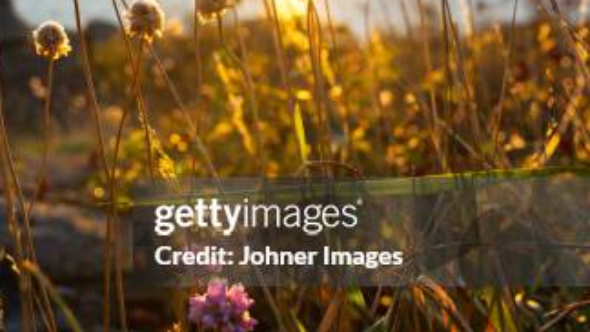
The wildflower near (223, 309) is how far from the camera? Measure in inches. 18.1
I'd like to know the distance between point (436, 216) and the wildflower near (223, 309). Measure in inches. 4.4
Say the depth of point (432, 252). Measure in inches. 20.7
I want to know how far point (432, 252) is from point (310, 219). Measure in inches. 2.1
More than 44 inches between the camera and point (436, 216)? Nope
